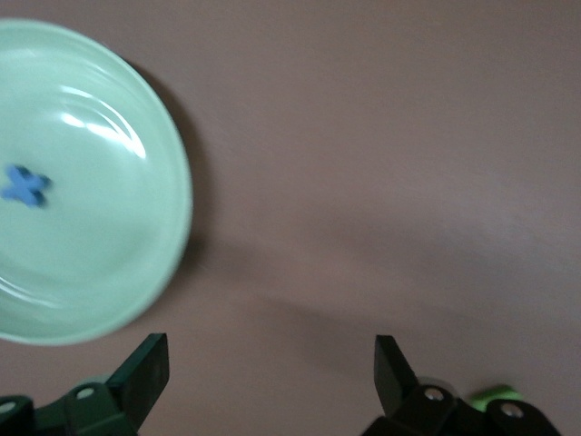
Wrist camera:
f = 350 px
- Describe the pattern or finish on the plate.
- It is plain and glossy, with bright streaks of reflected light.
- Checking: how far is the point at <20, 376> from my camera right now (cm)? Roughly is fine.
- 26 centimeters.
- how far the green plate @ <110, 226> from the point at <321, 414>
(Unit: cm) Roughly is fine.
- 20 centimeters.
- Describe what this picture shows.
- A pale green plate with a small blue X-shaped piece on it sits at the left on a brownish surface, with two black gripper fingers at the bottom and a bit of bright green by the right one.
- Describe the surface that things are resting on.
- It is a plain, smooth, brownish-mauve surface with soft shadows and a faint sheen.
